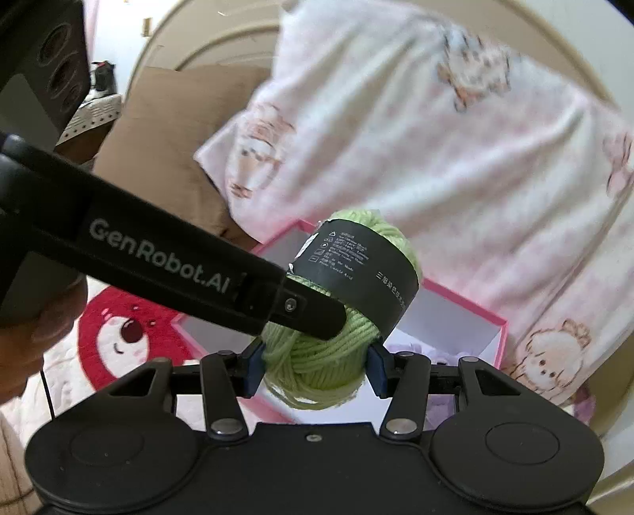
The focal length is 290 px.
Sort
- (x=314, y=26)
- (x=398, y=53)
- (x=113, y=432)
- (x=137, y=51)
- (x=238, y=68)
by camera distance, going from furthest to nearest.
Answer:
(x=137, y=51) → (x=238, y=68) → (x=314, y=26) → (x=398, y=53) → (x=113, y=432)

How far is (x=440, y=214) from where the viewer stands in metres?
0.301

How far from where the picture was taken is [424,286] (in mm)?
314

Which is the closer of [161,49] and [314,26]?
[314,26]

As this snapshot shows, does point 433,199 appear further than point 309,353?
Yes

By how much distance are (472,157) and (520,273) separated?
5.32 inches

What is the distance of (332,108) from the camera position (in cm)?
30.4

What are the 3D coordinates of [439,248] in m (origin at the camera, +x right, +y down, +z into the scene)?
(0.144, -0.032, 0.319)

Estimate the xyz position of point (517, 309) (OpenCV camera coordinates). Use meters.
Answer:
(0.231, 0.038, 0.277)

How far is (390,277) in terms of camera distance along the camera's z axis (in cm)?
13.3

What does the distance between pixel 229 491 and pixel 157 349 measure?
1.241 feet

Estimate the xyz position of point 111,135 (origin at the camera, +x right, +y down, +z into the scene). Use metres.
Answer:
(-0.553, -0.381, 0.597)

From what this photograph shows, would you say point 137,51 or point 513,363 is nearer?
point 513,363

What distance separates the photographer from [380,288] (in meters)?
0.130

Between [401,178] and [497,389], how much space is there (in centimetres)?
28.3

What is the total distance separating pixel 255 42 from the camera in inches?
17.69

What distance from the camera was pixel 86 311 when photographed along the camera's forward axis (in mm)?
376

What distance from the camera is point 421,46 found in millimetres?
236

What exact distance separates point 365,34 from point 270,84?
15.3 centimetres

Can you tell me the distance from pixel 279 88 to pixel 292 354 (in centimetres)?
34.6

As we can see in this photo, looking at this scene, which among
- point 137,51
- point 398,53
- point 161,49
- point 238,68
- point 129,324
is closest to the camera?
point 398,53

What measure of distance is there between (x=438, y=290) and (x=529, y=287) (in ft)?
0.360

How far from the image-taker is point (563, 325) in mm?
245
